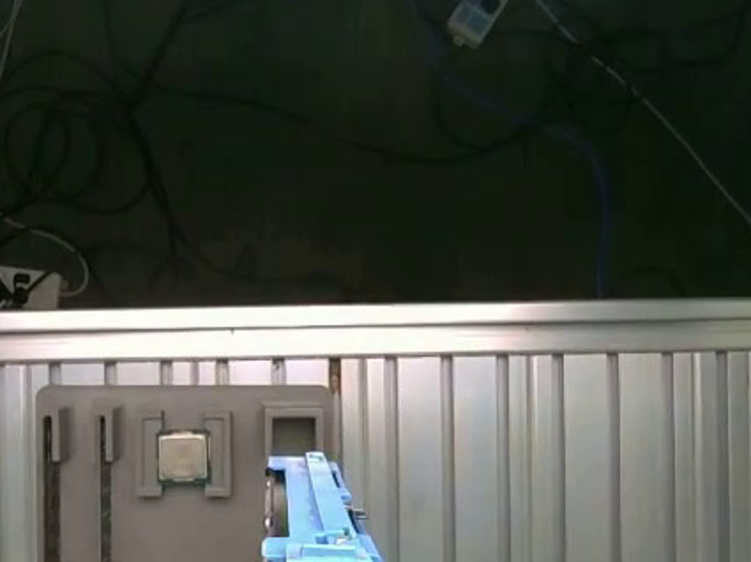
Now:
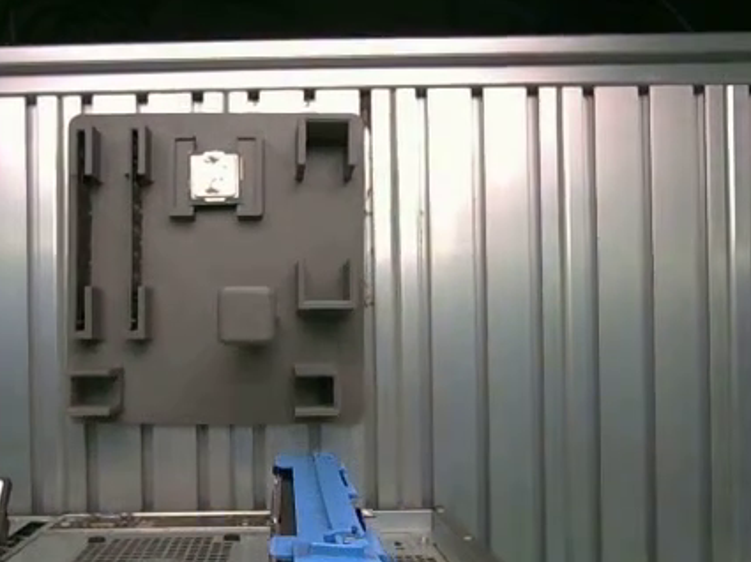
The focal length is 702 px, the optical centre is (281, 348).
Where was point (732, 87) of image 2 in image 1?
[699, 354]
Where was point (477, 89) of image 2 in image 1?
[447, 356]
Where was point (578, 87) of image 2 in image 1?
[548, 355]
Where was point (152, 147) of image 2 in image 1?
[120, 426]
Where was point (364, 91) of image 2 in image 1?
[334, 359]
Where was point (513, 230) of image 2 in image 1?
[482, 498]
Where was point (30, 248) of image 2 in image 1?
[0, 519]
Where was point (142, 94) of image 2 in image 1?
[110, 362]
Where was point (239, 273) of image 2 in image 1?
[208, 547]
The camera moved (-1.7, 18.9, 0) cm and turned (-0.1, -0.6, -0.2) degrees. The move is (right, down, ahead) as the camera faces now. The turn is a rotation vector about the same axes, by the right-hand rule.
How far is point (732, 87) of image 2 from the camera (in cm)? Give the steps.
In image 1: (699, 354)
Lens distortion: small
Corrected for the turn = (699, 354) rotated by (0.1, 0.6, 0.2) degrees = (709, 354)
Shift in y = 354 - 87 = 267 px
Pixels from centre = 354 - 348 = 6 px
Depth = (focal length * move down - pixels from centre * move ahead) / shift = (702 * 18.9 - 6 * 0) / 267 = (13267.8 - 0) / 267 = 13267.8 / 267 = 49.7 cm
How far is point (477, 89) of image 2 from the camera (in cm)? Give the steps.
In image 1: (447, 356)
Lens distortion: small
Corrected for the turn = (447, 356) rotated by (0.1, 0.6, 0.2) degrees = (455, 355)
Shift in y = 355 - 89 = 266 px
Pixels from centre = 355 - 348 = 7 px
Depth = (focal length * move down - pixels from centre * move ahead) / shift = (702 * 18.9 - 7 * 0) / 266 = (13267.8 - 0) / 266 = 13267.8 / 266 = 49.9 cm
